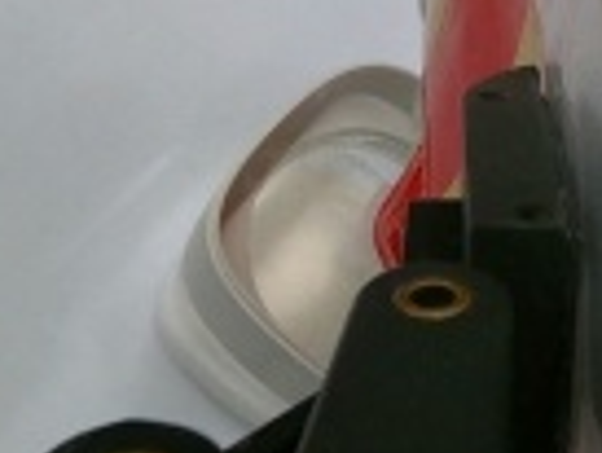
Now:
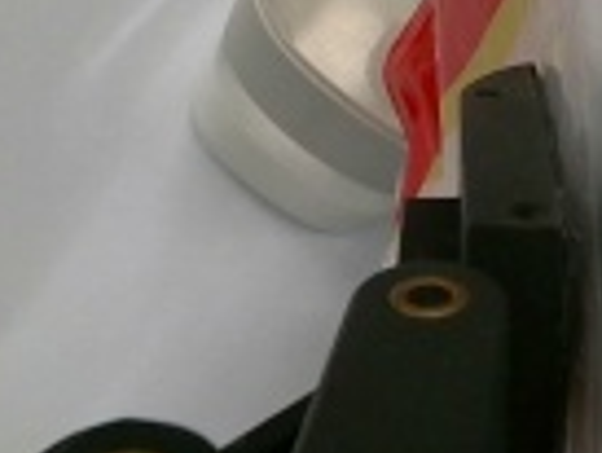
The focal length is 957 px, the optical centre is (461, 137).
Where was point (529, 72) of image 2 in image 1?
on the gripper
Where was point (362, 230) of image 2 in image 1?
hidden
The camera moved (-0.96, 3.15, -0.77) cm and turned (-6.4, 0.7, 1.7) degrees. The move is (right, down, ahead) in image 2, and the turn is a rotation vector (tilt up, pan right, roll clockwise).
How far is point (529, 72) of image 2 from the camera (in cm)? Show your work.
In image 1: it moves with the camera, so can't triangulate
Depth ≈ 11.9 cm
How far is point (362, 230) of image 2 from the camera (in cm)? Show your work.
In image 1: hidden, so can't triangulate
Depth ≈ 31.0 cm
